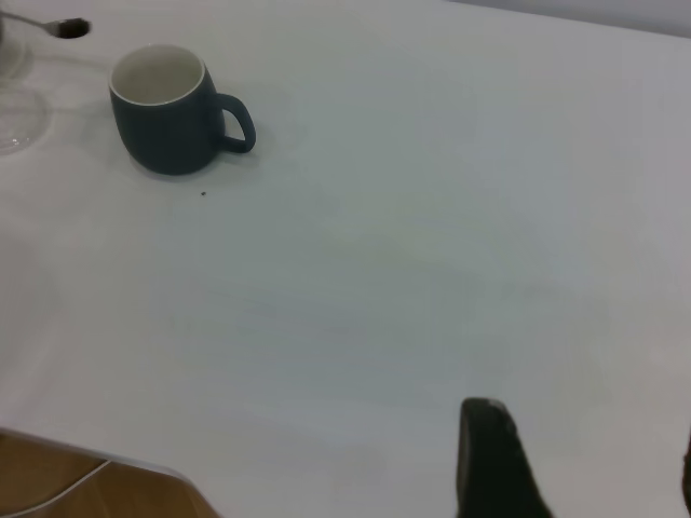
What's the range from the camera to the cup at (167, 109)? 53.2 centimetres
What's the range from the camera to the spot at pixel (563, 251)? 54.2 centimetres
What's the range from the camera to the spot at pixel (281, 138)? 61.7 centimetres
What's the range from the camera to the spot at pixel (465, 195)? 57.5 centimetres
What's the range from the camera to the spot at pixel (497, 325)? 50.8 centimetres
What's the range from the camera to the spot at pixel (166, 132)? 55.1 centimetres
